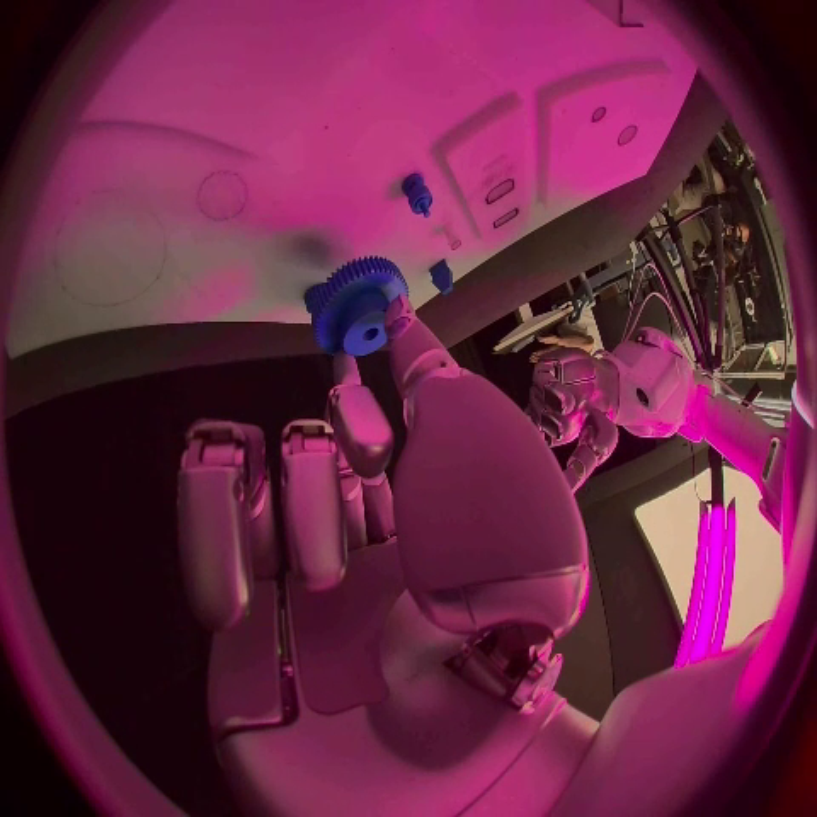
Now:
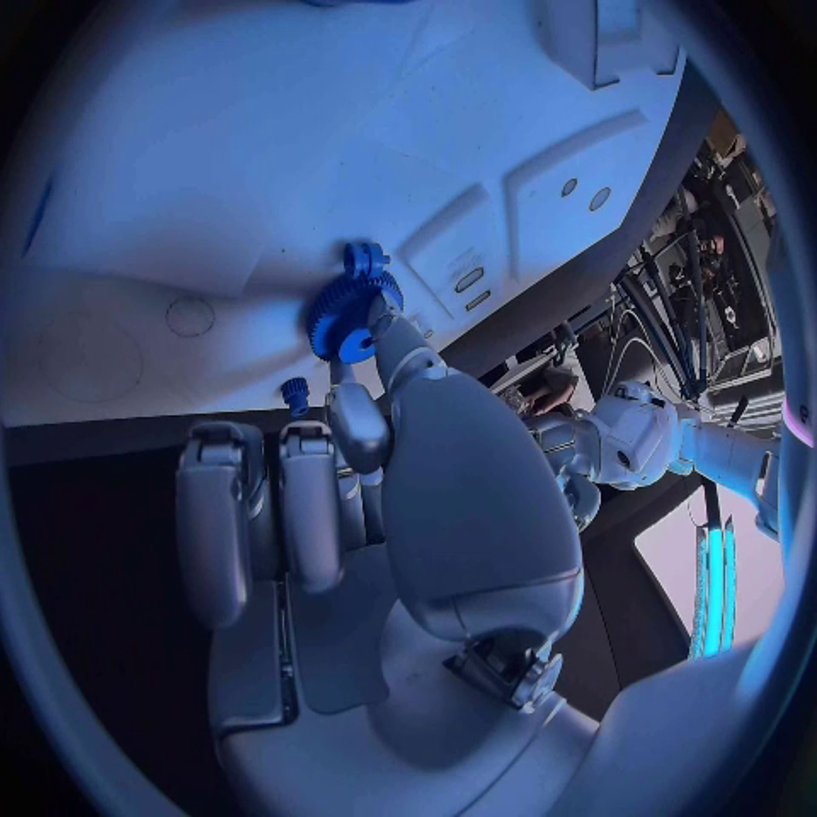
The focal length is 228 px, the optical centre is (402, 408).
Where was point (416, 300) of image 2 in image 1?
[446, 206]
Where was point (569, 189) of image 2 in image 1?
[599, 116]
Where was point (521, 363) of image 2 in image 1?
[536, 316]
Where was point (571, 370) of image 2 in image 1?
[586, 329]
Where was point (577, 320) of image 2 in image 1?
[596, 277]
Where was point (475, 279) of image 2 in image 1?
[506, 192]
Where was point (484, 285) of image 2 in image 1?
[513, 200]
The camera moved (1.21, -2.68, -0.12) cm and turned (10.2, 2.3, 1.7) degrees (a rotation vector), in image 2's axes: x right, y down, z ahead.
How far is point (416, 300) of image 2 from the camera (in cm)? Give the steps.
In image 1: (446, 206)
Lens distortion: too large to triangulate
Depth by eye ≈ 15.7 cm
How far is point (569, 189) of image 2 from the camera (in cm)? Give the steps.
In image 1: (599, 116)
Lens distortion: too large to triangulate
Depth by eye ≈ 9.3 cm
